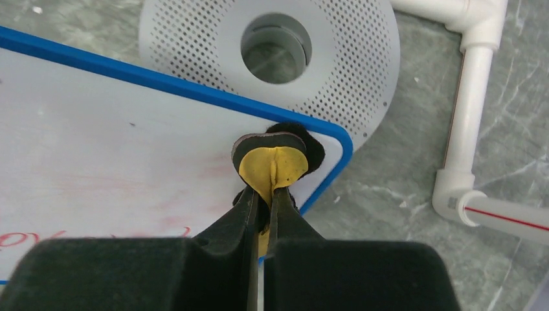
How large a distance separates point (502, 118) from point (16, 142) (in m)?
0.419

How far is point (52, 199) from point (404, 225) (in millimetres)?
304

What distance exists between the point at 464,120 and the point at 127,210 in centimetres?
30.7

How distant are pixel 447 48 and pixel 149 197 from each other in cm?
32.6

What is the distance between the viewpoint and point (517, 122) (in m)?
0.316

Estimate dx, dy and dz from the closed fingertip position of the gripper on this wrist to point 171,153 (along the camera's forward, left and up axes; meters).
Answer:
(-0.001, 0.051, 0.019)

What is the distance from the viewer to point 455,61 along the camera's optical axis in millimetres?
304

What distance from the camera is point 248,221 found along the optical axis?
0.301ft

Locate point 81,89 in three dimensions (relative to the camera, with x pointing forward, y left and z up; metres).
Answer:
(0.121, 0.086, 0.028)

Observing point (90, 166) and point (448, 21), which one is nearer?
point (90, 166)

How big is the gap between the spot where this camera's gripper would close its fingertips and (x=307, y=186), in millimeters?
23

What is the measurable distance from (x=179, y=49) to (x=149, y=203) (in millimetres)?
111

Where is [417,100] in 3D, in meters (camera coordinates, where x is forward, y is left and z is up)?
(0.299, -0.147, 0.057)

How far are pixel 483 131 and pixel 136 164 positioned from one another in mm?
347

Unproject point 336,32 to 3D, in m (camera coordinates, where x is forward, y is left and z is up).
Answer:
(0.217, -0.044, 0.095)

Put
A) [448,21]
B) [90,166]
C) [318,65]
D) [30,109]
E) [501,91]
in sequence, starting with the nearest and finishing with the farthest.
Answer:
1. [30,109]
2. [90,166]
3. [318,65]
4. [448,21]
5. [501,91]

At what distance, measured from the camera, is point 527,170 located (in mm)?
320

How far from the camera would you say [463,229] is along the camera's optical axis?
0.310 meters

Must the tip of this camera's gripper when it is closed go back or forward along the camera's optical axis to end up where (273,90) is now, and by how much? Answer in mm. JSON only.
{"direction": "forward", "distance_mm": 63}

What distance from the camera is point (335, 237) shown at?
0.290 metres

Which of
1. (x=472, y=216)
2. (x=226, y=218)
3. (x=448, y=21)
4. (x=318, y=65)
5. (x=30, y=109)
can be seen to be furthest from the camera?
(x=448, y=21)

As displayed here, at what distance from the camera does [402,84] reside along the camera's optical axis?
296 millimetres

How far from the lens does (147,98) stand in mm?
127

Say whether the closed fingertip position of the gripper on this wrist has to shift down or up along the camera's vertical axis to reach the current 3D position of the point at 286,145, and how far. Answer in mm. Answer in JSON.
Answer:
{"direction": "up", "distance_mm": 22}

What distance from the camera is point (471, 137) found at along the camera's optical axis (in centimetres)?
27.9

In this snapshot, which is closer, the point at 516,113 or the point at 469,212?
the point at 469,212

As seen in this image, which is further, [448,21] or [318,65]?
[448,21]
